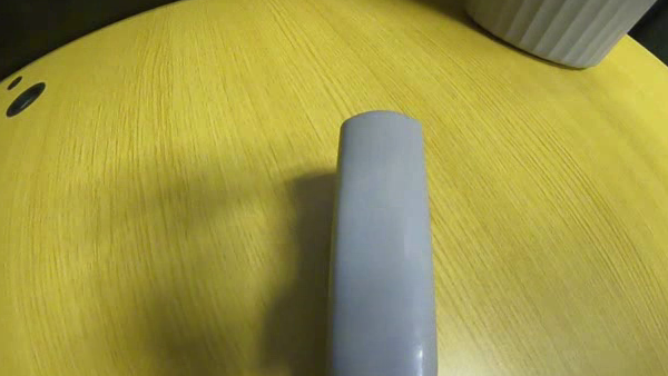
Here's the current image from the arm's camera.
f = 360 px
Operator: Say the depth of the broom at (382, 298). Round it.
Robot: around 9 centimetres
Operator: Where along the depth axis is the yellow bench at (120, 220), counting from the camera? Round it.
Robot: around 21 centimetres
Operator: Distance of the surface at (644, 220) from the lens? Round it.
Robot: around 20 centimetres
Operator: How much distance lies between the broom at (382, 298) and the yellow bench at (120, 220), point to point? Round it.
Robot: around 20 centimetres
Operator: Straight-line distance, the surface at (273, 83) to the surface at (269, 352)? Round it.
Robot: around 22 centimetres
